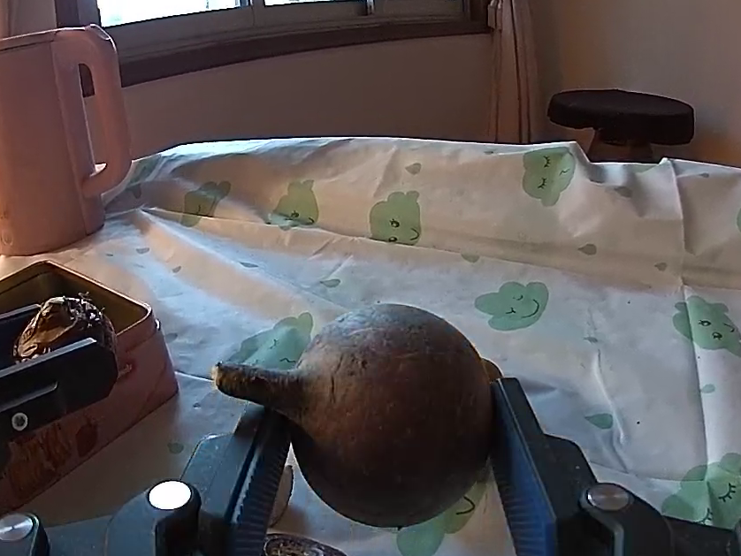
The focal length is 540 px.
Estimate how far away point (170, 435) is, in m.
0.237
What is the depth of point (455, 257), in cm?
38.8
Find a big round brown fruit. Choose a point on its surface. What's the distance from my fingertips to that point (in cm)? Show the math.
Where the fingertips would meet: pixel (388, 399), depth: about 12.9 cm
Big round brown fruit: pixel (385, 400), depth: about 9.7 cm
Ahead = object depth - fingertip depth = 9.7 - 12.9 = -3.2 cm
Right of the fingertips: about -0.1 cm
Down from the fingertips: about -0.9 cm
Total distance = sqrt(ahead^2 + right^2 + down^2) = sqrt((-3.2)^2 + (-0.1)^2 + (-0.9)^2) = 3.3 cm
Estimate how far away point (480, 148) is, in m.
0.445
